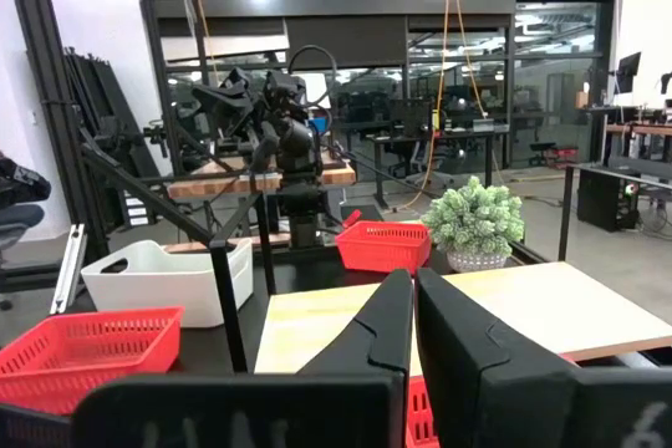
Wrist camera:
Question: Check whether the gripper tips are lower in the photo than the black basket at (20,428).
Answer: No.

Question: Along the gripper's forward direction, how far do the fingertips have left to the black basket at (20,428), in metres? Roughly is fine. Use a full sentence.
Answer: The forward offset of the black basket at (20,428) from the gripper's fingertips along the approach axis is 0.18 metres.

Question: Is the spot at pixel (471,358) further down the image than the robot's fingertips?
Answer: Yes.

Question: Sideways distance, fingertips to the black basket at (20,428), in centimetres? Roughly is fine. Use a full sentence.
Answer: The left-right offset of the black basket at (20,428) with respect to the end effector is 33 centimetres to the left.

